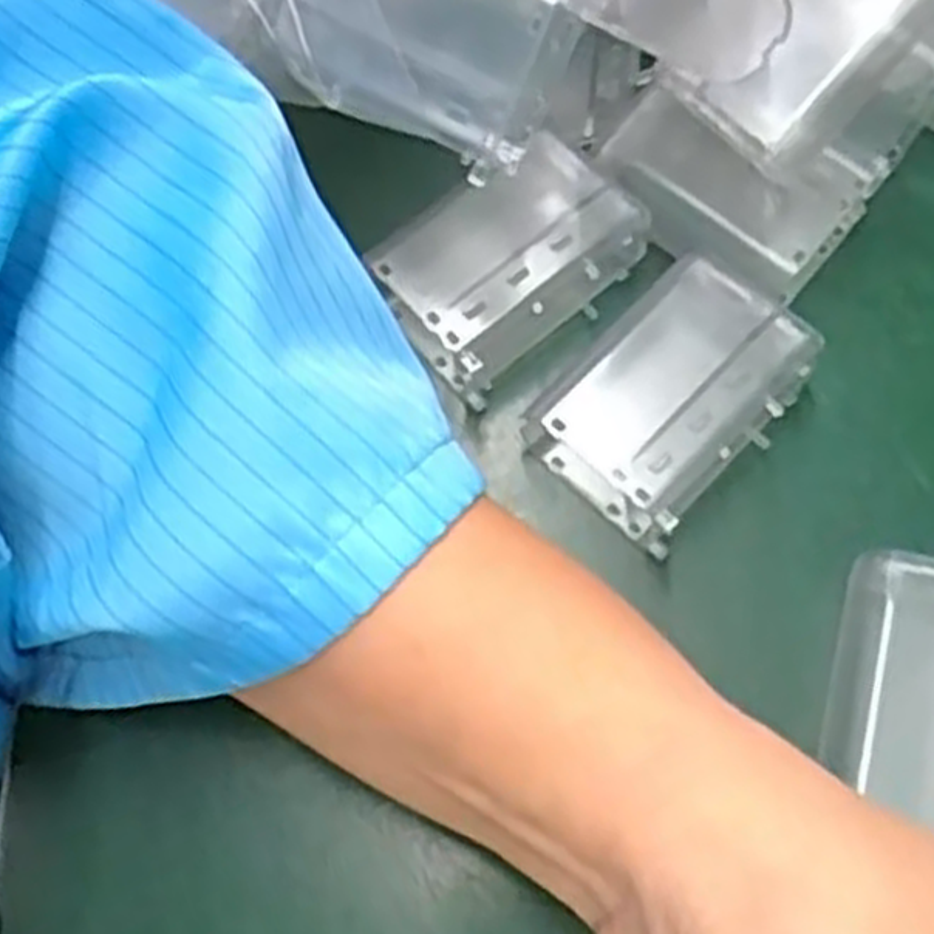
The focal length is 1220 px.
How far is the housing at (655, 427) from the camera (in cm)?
26.8
